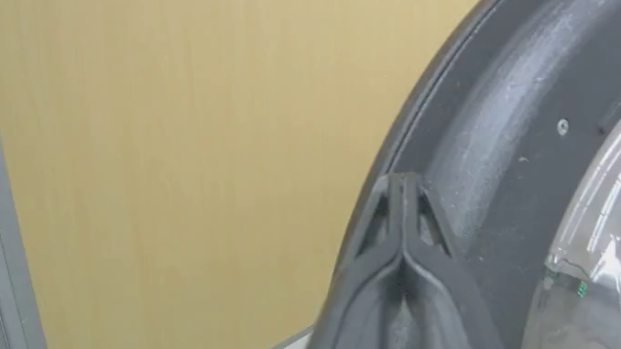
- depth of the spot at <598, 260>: 0.188 metres
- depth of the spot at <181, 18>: 0.649 metres
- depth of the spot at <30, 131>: 0.579 metres
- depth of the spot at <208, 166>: 0.728 metres
